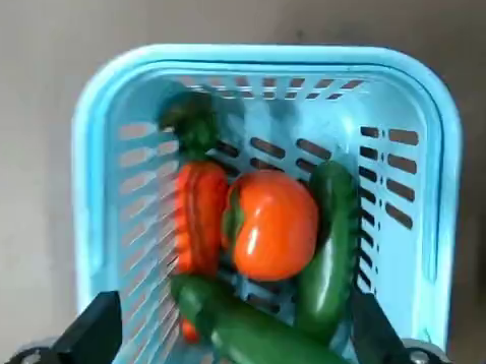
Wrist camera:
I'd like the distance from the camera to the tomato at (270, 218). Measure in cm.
28.3 cm
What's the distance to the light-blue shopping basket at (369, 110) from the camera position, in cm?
29.2 cm
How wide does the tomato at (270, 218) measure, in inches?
2.9 in
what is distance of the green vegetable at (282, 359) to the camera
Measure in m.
0.287 m
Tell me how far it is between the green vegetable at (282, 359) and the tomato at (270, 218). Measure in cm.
10.5 cm
